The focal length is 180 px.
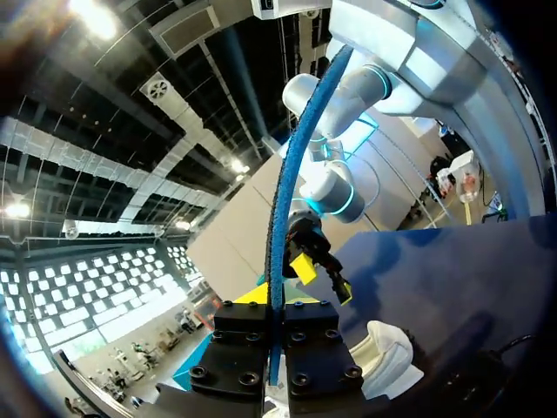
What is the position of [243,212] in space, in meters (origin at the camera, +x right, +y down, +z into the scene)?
(-0.440, -0.006, 2.391)

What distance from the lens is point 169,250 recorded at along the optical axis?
22.324ft

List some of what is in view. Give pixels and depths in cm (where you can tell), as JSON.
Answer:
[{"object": "insole", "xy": [292, 174], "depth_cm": 7.8}, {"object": "shoe", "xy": [386, 357]}]

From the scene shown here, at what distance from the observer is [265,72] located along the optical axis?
4175mm

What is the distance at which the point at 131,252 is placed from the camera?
5.807m

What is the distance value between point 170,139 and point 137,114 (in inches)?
54.83

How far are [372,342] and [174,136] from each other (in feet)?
18.978

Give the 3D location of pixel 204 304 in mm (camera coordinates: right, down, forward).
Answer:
(-1745, 2181, 3791)

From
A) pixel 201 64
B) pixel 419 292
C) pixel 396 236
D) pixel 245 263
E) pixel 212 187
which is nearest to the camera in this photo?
pixel 419 292

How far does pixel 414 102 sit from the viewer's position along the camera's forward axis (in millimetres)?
350

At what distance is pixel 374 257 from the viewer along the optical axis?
0.581m

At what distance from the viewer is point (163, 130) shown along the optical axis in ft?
13.319

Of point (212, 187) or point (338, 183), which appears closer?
point (338, 183)

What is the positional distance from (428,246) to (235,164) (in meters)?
6.817

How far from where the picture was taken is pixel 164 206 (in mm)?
6254

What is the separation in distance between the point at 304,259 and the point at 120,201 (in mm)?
6430

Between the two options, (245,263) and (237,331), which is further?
(245,263)

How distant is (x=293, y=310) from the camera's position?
0.261ft
